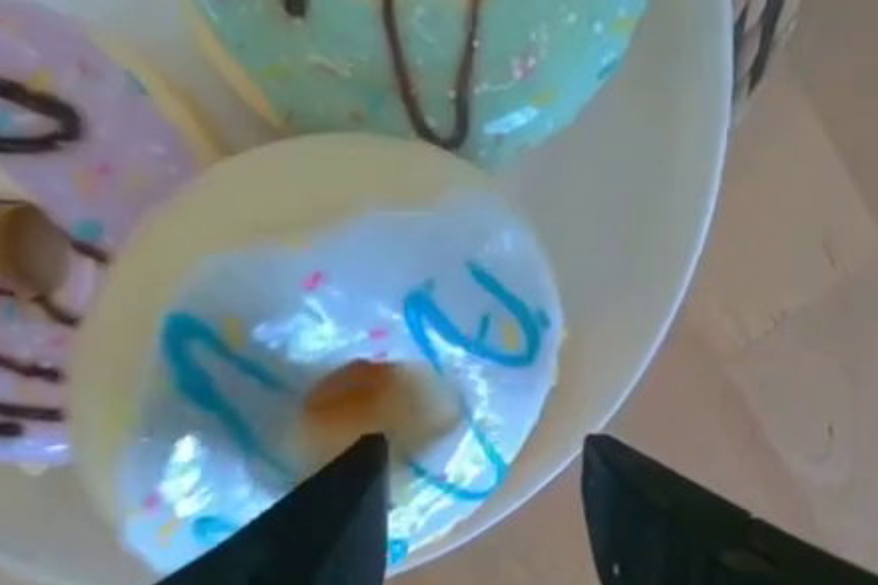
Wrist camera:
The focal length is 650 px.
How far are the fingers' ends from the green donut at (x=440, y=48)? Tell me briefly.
Looks like 6.7 centimeters.

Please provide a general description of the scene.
Several doughnut-shaped items with glossy, pastel-coloured icing and sprinkles rest in a pale, round dish. The dish stands on a light brown surface with a wood-like appearance. Two dark gripper fingers are visible at the lower edge of the view.

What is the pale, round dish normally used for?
Holding or serving food.

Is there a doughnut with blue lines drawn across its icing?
Yes, one doughnut has blue lines across its pale icing.

